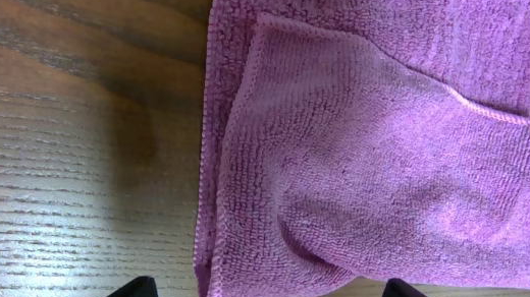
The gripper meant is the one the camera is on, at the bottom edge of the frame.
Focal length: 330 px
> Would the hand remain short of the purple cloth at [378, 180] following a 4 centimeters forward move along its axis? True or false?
true
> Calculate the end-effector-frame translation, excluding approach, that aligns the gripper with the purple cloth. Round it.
That's 5 centimeters to the right and 0 centimeters up.
